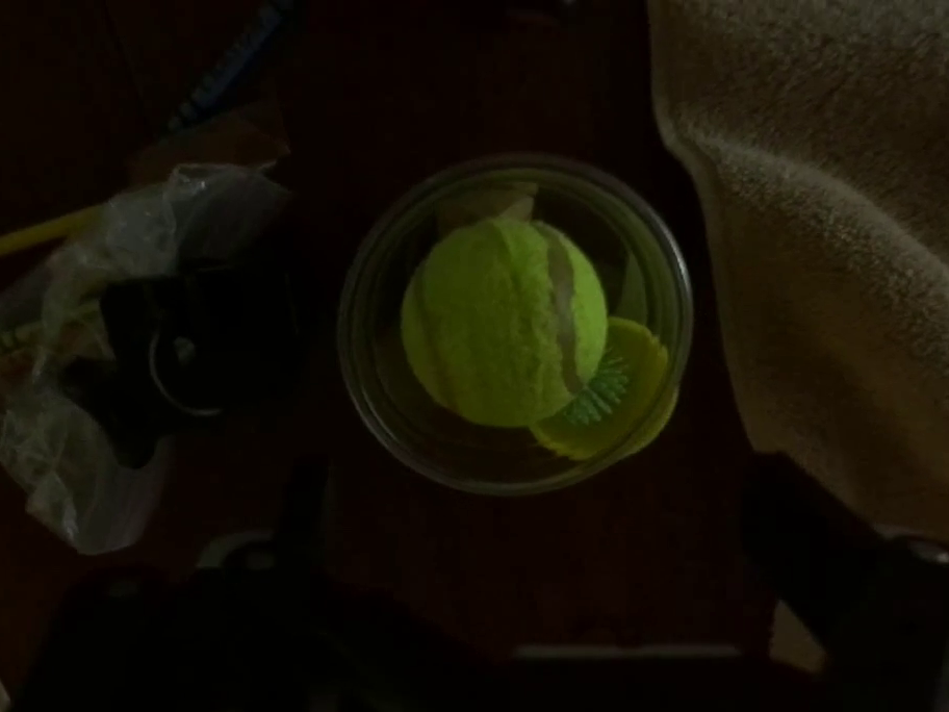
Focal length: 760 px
### Which way should the crinkled plastic bag near [191, 220] slide to reach the farther side edge of the photo, left or right?
1. left
2. right
2

### If the arm reached for the image centre instead of the crinkled plastic bag near [191, 220], which way would it be off from the crinkled plastic bag near [191, 220], right or left?
1. right
2. left
1

